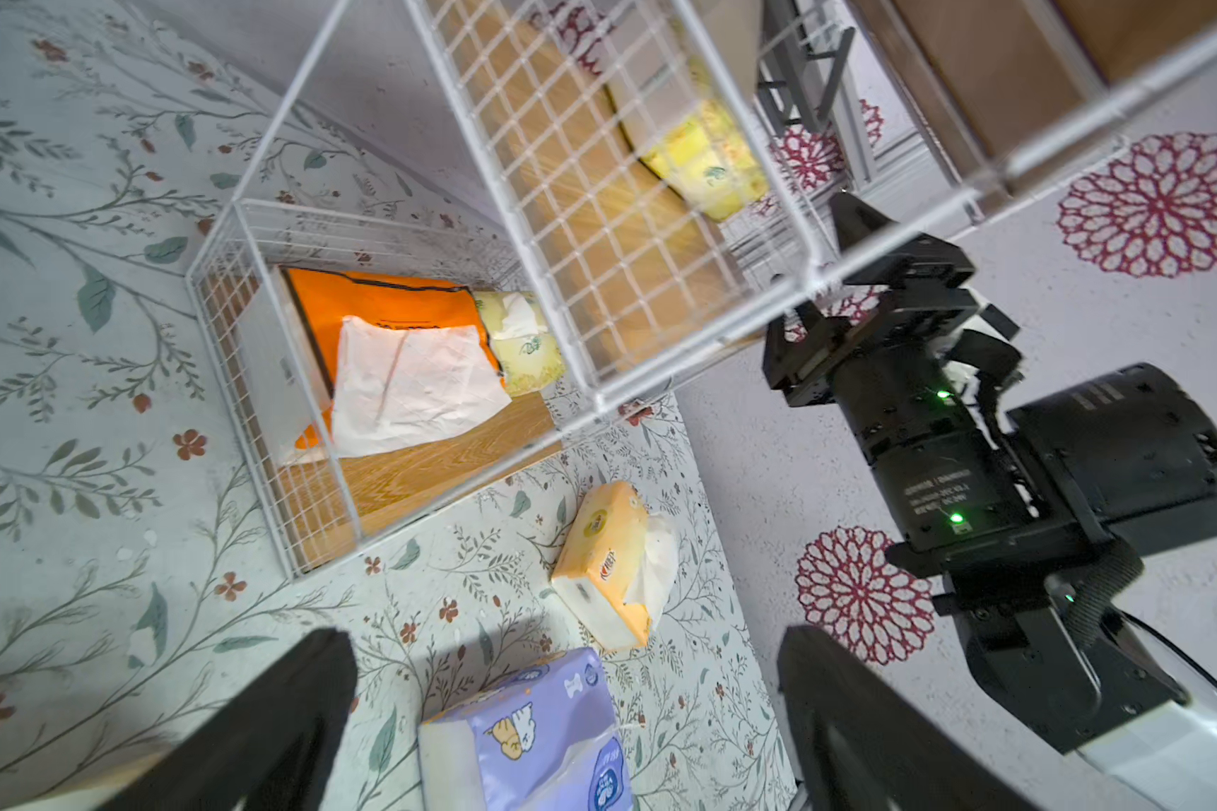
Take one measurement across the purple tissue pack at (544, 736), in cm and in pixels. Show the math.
Physical size: about 13.5 cm
Edge pixels: (419, 754), (616, 727)
Apparent size = sqrt((616 - 419)^2 + (754 - 727)^2) = 199 px
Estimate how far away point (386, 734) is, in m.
0.29
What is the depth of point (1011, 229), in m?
0.66
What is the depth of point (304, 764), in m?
0.08
